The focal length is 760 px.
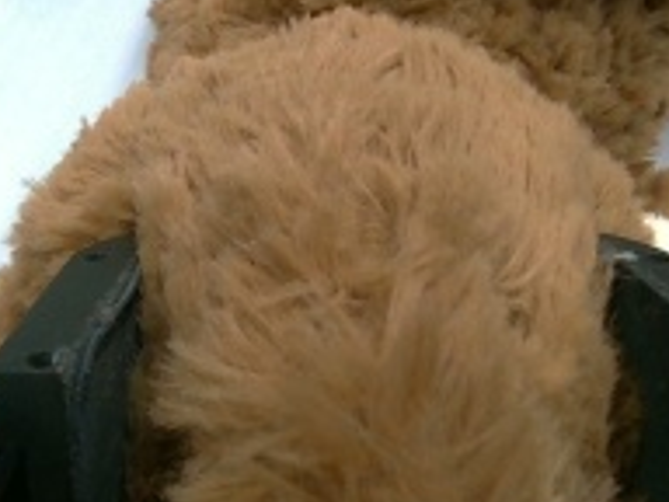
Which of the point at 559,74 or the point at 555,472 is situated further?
the point at 559,74

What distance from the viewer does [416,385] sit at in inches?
3.18

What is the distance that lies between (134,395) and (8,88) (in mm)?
210

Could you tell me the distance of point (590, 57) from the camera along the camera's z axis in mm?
168

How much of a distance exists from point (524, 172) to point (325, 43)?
42mm

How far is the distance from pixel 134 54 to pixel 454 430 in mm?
228

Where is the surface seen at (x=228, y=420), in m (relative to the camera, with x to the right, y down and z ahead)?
(-0.012, 0.018, 0.082)

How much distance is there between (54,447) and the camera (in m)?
0.071

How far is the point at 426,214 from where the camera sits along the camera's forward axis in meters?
0.090

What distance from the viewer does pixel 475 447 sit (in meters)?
0.079

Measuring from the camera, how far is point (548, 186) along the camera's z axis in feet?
0.320

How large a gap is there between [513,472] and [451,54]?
0.218 feet

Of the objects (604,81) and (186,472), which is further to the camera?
(604,81)

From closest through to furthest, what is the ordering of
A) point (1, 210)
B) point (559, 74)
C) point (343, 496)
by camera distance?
1. point (343, 496)
2. point (559, 74)
3. point (1, 210)

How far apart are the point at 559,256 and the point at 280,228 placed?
34 mm

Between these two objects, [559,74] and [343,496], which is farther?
[559,74]

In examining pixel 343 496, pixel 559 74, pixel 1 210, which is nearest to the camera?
pixel 343 496

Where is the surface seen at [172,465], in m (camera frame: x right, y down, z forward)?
(-0.019, 0.024, 0.086)

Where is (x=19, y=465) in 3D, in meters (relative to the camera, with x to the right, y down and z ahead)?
(-0.029, 0.020, 0.069)

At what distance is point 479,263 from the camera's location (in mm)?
88

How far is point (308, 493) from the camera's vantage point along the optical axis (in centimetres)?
7.8

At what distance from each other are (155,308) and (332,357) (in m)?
0.024

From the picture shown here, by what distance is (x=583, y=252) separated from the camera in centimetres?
9.6
